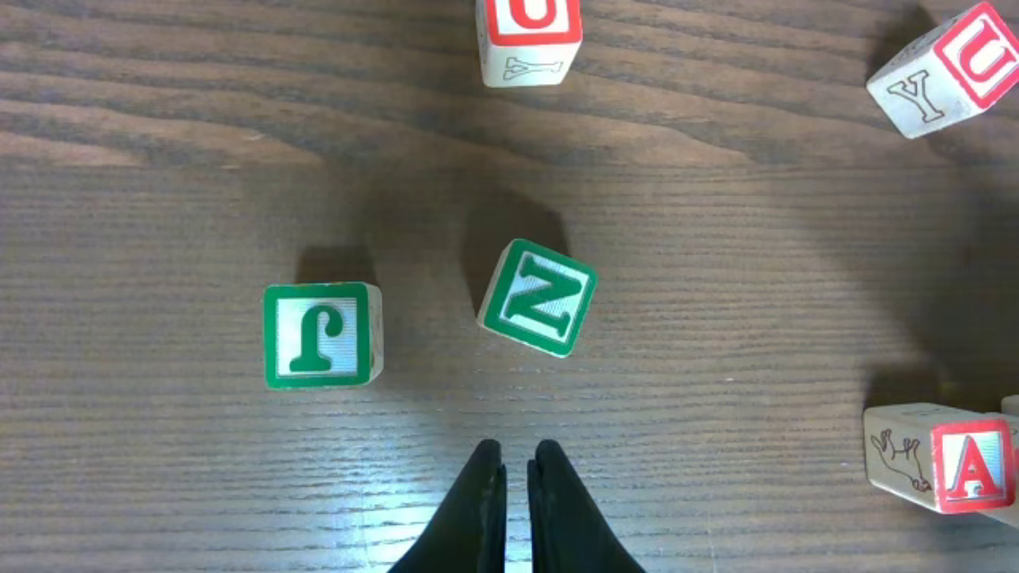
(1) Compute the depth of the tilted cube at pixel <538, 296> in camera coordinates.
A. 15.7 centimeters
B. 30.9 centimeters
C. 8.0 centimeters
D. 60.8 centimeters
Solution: A
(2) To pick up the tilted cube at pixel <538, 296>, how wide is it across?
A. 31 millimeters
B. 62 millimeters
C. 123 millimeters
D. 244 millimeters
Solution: A
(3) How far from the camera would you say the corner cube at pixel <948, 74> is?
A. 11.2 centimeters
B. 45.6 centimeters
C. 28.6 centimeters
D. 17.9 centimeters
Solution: D
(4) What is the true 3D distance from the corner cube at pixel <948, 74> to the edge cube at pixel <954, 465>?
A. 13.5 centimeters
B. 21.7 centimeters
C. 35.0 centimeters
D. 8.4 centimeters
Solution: A
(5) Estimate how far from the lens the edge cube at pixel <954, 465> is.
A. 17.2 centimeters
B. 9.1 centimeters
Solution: A
